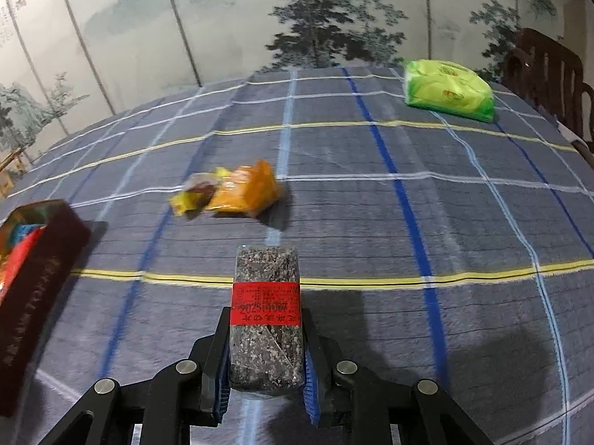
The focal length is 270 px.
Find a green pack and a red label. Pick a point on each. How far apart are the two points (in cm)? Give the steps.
Green pack: pixel (440, 86), depth ≈ 26.2 cm
Red label: pixel (257, 303), depth ≈ 10.1 cm
Difference in the image plane ≈ 33.6 cm
Depth difference = 26.2 - 10.1 = 16.1 cm
Straight-line distance = sqrt(difference in the image plane^2 + depth difference^2) = sqrt(33.6^2 + 16.1^2) = 37.3 cm
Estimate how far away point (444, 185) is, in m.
0.201
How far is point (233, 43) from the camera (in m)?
0.842
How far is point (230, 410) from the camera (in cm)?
12.8
